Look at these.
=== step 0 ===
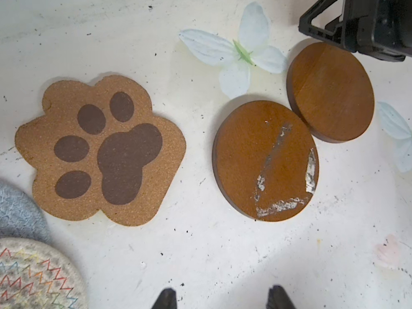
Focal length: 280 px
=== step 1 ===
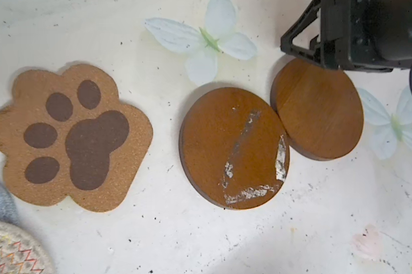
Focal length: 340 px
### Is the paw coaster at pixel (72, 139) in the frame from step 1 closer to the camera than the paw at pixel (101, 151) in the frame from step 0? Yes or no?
No

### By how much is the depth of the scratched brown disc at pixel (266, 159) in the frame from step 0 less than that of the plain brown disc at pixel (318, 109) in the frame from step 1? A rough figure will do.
3 inches

